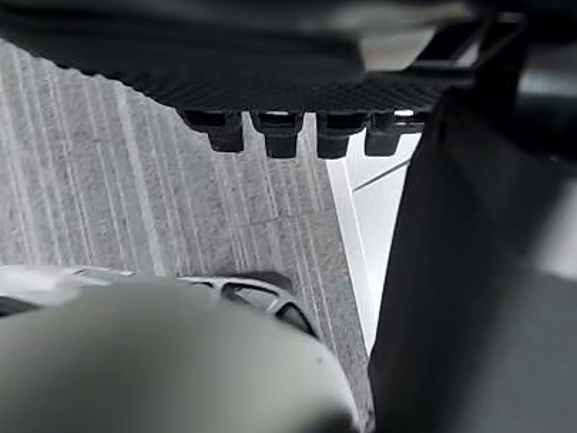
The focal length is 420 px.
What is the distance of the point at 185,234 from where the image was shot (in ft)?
2.03

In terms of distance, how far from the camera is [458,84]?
59 mm

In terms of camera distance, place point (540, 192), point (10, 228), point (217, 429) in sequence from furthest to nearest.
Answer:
point (10, 228) → point (217, 429) → point (540, 192)

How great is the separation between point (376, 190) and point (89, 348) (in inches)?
18.38

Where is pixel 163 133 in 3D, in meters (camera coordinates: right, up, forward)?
(-0.182, 0.122, 0.630)

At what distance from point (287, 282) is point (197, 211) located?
168mm

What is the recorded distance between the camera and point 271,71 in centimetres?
6.0

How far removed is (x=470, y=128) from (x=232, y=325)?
0.08 m

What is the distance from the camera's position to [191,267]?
618 mm

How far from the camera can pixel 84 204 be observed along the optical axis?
23.89 inches

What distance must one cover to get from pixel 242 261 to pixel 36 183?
0.992 ft

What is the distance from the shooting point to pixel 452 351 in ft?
0.17

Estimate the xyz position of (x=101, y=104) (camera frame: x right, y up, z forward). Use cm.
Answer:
(-26.7, 16.1, 62.5)

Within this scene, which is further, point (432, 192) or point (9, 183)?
point (9, 183)

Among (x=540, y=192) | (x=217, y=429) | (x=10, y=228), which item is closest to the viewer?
(x=540, y=192)

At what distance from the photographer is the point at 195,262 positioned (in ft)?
2.03

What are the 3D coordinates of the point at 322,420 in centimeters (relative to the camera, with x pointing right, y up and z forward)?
(0.7, -3.9, 8.0)

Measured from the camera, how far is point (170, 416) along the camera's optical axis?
0.07 m

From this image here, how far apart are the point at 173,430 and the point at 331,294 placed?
1.900 feet

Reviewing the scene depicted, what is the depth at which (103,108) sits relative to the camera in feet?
2.05

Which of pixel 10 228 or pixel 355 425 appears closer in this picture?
pixel 355 425

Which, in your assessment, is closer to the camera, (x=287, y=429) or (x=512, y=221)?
(x=512, y=221)

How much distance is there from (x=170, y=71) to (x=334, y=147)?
0.08m
